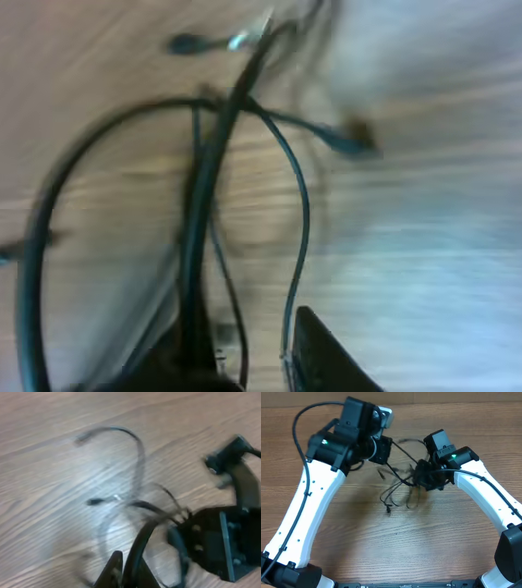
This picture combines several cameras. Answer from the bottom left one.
<question>If I'm looking through this camera, how far away is the point at <213, 554>?
(A) 0.086 m (B) 0.180 m</question>
<answer>B</answer>
<question>how far away is the point at <45, 430> from the point at <33, 430>
[metres]</question>
<answer>0.022 m</answer>
<question>how far away is the point at <213, 554> from the point at <110, 547>
(A) 0.089 m (B) 0.225 m (C) 0.357 m (D) 0.142 m</question>
<answer>B</answer>
<question>Please estimate how far the point at <85, 451> lies from the point at <150, 467>.
(A) 0.090 m (B) 0.212 m (C) 0.138 m</question>
<answer>C</answer>
<question>Please report the distance between the lens and the point at <33, 430>.
(A) 0.265 m (B) 0.383 m</question>
<answer>B</answer>
<question>Estimate depth: the point at <150, 467>.
(A) 0.256 m (B) 0.417 m</question>
<answer>B</answer>
<question>Tell me how far into the scene the point at <110, 547> sits, measured from the camera.
(A) 0.201 m (B) 0.668 m (C) 0.366 m</question>
<answer>C</answer>
